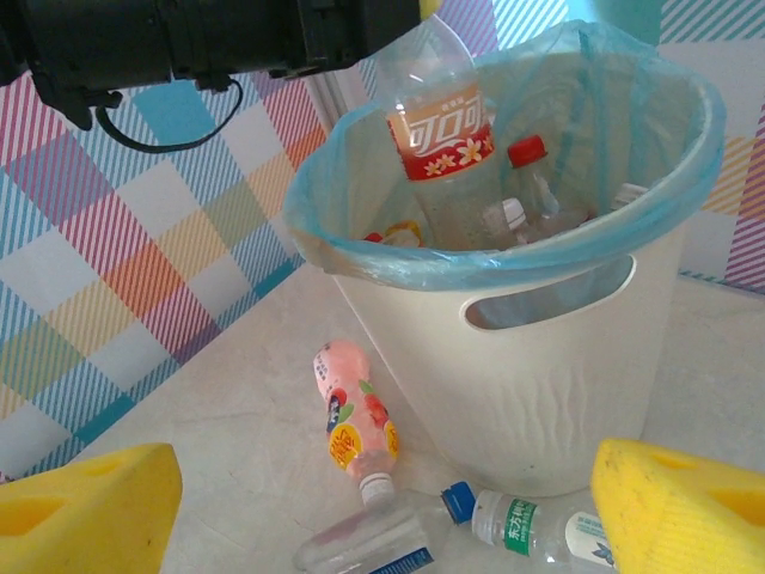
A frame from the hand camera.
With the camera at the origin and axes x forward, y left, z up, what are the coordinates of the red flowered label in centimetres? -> [29.0, -4.1, 9.3]
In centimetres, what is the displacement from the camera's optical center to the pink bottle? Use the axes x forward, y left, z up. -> [44.6, 1.3, -14.0]
